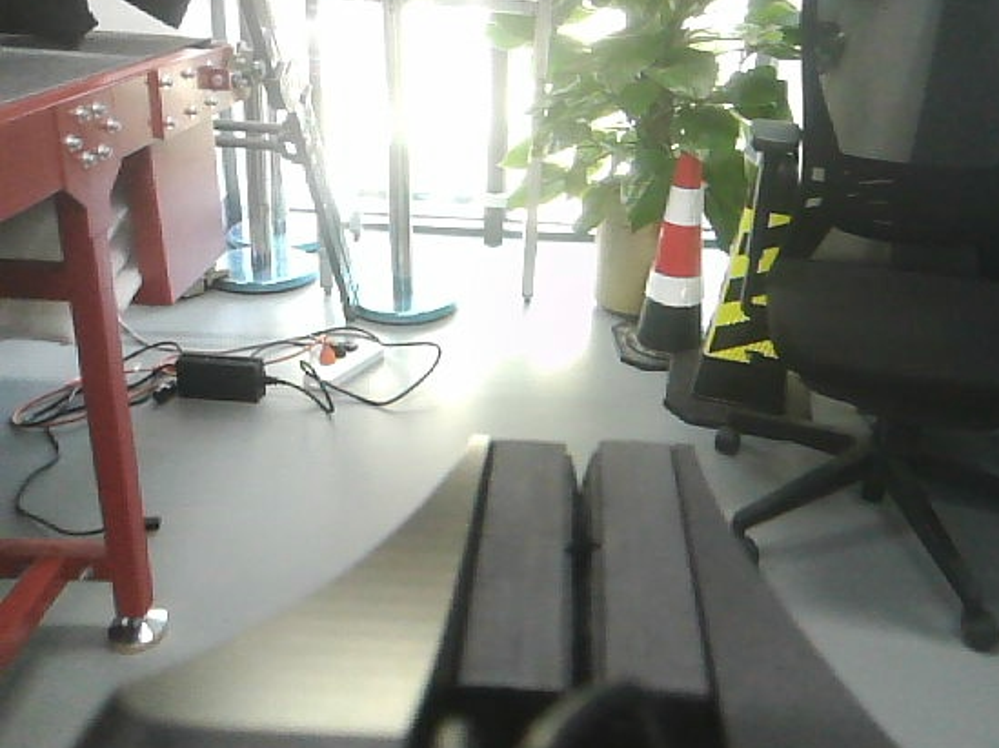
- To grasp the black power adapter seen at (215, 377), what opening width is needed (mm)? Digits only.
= 98
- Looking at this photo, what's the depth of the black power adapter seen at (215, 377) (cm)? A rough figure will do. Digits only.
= 188
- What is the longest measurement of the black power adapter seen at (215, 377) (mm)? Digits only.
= 180
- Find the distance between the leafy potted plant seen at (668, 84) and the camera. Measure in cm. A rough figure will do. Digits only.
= 194
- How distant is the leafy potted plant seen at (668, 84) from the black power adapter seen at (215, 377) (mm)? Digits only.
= 1139
